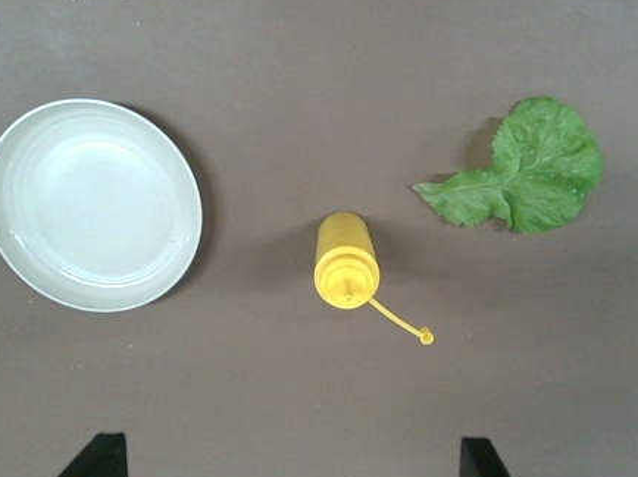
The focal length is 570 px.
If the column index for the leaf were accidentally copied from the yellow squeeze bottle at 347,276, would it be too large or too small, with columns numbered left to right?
too small

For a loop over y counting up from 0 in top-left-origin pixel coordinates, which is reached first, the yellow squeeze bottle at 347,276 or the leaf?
the leaf

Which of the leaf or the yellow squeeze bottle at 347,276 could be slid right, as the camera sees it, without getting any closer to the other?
the leaf

